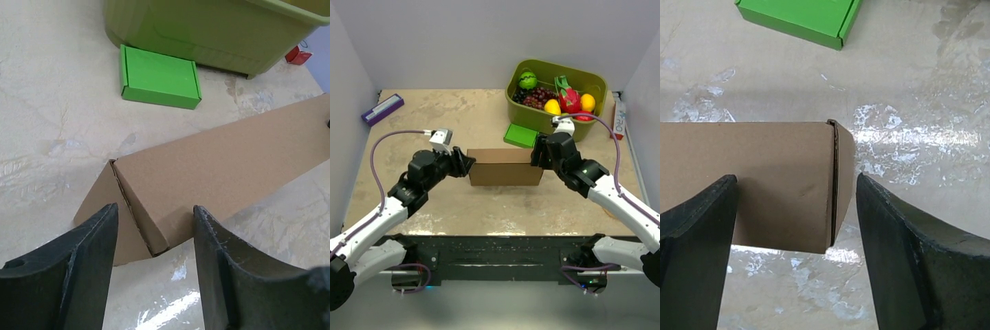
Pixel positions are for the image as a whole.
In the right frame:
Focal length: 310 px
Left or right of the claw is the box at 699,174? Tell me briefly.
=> Should be left.
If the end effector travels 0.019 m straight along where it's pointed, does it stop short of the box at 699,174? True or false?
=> false
